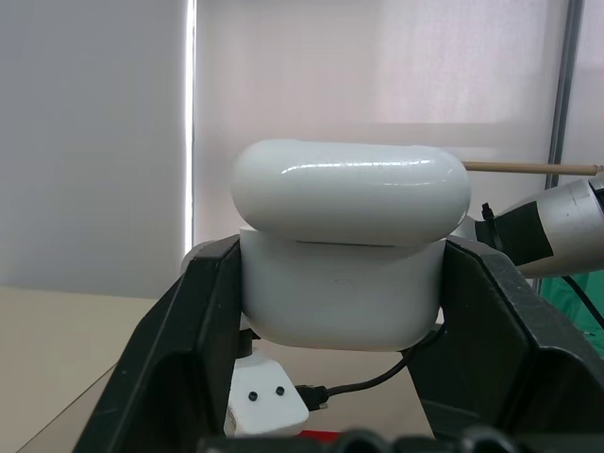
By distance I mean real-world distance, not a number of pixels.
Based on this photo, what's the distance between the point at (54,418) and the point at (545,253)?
approx. 0.486m

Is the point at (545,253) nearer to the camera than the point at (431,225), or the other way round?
the point at (431,225)

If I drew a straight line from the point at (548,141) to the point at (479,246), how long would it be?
approx. 1.042m

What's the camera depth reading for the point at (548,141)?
approx. 0.925m

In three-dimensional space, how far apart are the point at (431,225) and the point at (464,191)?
approx. 0.010m

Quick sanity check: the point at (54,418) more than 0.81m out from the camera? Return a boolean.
false

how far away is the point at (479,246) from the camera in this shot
approx. 0.087m

